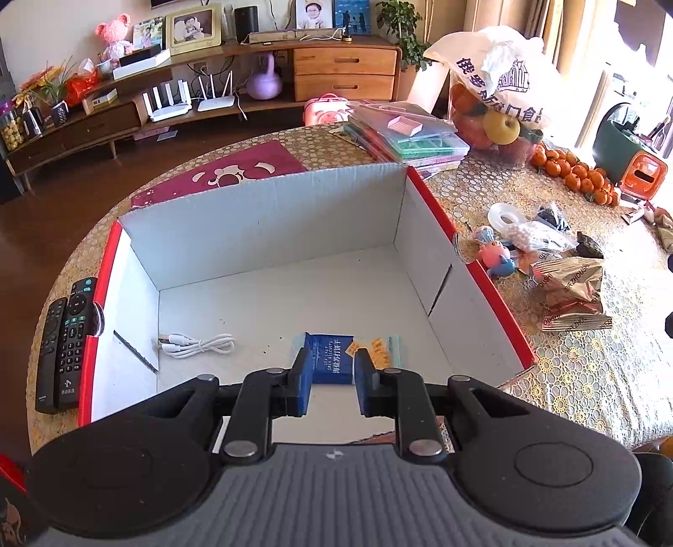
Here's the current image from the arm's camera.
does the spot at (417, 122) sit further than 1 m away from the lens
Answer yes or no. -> no
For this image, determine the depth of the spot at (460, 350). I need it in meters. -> 0.245 m
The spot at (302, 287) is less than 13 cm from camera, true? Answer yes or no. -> no
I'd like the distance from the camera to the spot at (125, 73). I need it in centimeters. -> 108.1 cm
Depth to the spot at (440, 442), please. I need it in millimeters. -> 59 mm
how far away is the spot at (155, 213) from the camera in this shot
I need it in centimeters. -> 24.3 cm
